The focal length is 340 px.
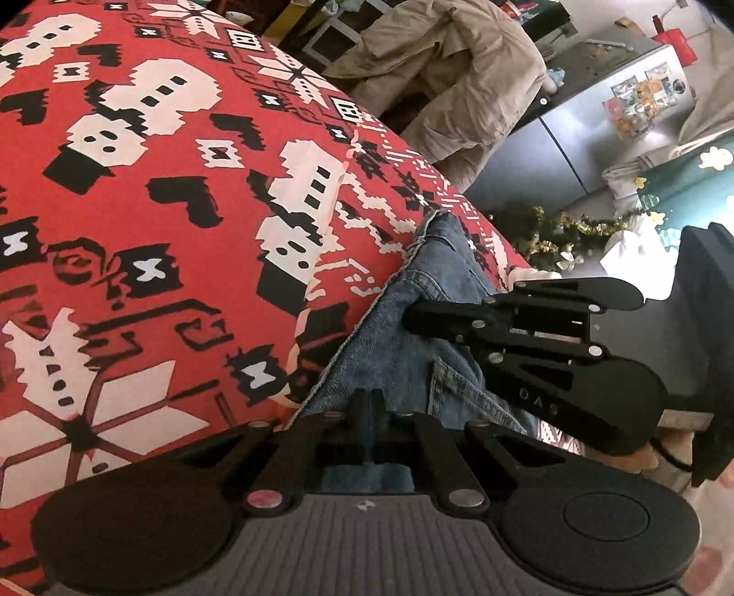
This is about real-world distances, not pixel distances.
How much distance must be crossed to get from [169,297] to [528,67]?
3.181 ft

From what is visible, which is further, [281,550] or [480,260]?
[480,260]

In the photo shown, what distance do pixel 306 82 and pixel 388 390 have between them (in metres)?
0.285

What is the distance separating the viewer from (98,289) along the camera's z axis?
0.107m

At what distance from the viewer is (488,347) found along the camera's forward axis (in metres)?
0.161

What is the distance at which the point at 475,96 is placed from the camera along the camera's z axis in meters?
0.721

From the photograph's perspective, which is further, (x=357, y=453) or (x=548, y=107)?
(x=548, y=107)

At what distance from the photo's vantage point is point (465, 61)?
708mm

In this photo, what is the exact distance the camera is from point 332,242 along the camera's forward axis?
211mm

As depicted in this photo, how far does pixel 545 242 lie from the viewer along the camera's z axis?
4.372 ft

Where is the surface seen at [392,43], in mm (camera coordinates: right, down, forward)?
(69, -756, 708)

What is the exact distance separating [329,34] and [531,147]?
1.109 metres

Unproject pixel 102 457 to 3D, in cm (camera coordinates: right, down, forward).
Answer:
(-9.6, 5.0, 8.9)

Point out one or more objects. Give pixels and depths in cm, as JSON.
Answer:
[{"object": "chair", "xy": [459, 81], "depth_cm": 73.9}, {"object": "grey fridge", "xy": [597, 138], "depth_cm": 111.1}, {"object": "red snowman blanket", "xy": [184, 229], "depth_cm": 14.4}]

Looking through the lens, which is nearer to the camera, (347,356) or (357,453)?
(357,453)

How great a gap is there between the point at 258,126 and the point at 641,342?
10.58 inches

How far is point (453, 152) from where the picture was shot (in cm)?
93.8

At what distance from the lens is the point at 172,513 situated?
1.95 inches
